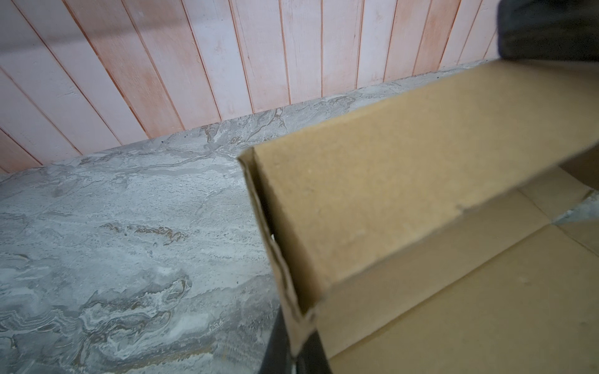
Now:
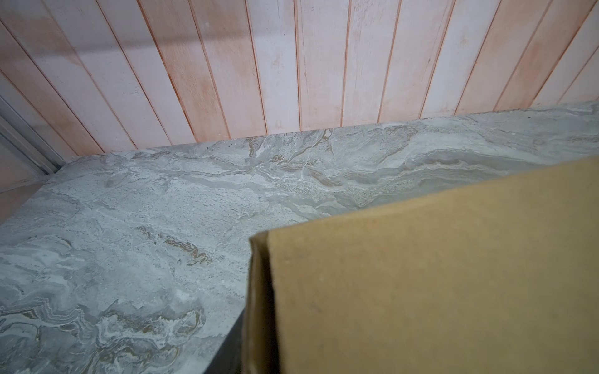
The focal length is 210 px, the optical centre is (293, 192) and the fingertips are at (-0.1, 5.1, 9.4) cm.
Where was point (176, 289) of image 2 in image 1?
[157, 267]
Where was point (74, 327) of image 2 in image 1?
[54, 326]
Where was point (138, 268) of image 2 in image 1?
[113, 259]
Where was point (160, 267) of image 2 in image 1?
[136, 254]
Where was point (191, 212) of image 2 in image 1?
[158, 201]
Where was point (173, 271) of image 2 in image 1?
[150, 254]
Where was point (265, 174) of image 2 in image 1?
[226, 155]
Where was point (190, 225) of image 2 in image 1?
[159, 212]
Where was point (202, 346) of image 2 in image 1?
[193, 303]
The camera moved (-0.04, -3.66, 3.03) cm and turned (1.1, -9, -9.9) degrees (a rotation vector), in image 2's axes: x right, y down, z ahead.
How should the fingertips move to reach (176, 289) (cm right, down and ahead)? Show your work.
Same point in image 1: (157, 267)
Lens distortion: small
Without the rotation = (157, 267) rotated by (-1.1, 9, 9.9) degrees = (189, 245)
Parallax in y = 245 - 289 = -44 px
Pixels from centre = 245 - 192 = 53 px
Depth = (focal length * move down - pixels from centre * move ahead) / parallax = (210 * (-3.66) - 53 * 3.03) / (-44) = (-768.6 - 160.59) / (-44) = -929.19 / (-44) = 21.1 cm
Right of the camera ~ -11.8 cm
Down from the camera ~ 9.1 cm
Offset = (right, down, depth) - fingertips = (-11.8, 9.1, 21.1) - (-0.1, 5.1, 9.4) = (-11.7, 4.0, 11.7) cm
Between the fingers? no
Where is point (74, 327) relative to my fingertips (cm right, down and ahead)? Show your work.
Same point in image 1: (54, 326)
Lens distortion: small
Without the rotation = (54, 326) rotated by (-1.1, 9, 9.9) degrees = (101, 276)
Parallax in y = 276 - 327 = -51 px
Pixels from centre = 276 - 192 = 84 px
Depth = (focal length * move down - pixels from centre * move ahead) / parallax = (210 * (-3.66) - 84 * 3.03) / (-51) = (-768.6 - 254.52) / (-51) = -1023.12 / (-51) = 20.1 cm
Right of the camera ~ -21.1 cm
Down from the camera ~ 12.1 cm
Offset = (right, down, depth) - fingertips = (-21.1, 12.1, 20.1) - (-0.1, 5.1, 9.4) = (-21.0, 7.0, 10.7) cm
Between the fingers? no
